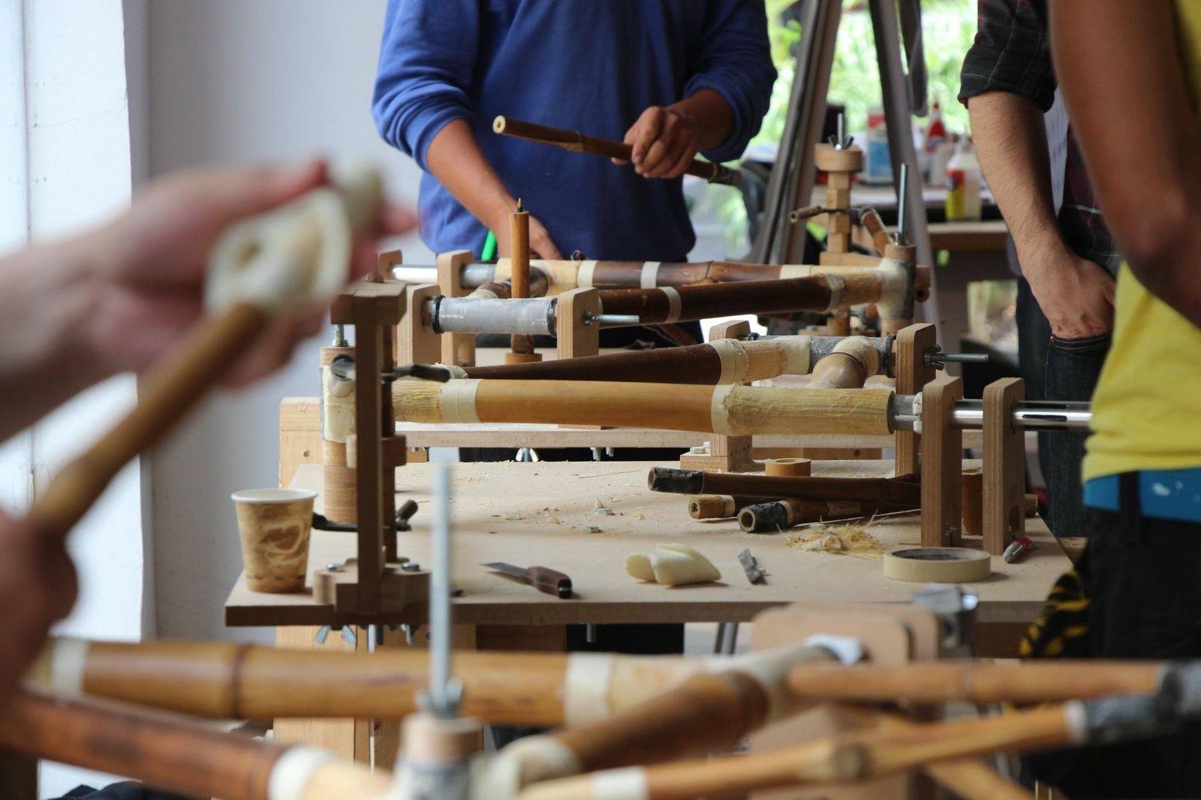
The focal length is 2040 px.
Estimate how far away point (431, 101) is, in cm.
297.1
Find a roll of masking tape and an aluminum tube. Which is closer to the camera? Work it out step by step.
Roll of masking tape: at (937, 565), depth ~ 186.0 cm
Aluminum tube: at (492, 315), depth ~ 248.9 cm
Compare the depths: 186.0 < 248.9
Closer to the camera: roll of masking tape
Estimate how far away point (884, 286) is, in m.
2.77
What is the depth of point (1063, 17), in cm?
158.6
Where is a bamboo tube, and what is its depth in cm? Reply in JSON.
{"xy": [357, 682], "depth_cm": 134.4}
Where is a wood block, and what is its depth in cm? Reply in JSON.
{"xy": [1003, 465], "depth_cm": 196.0}
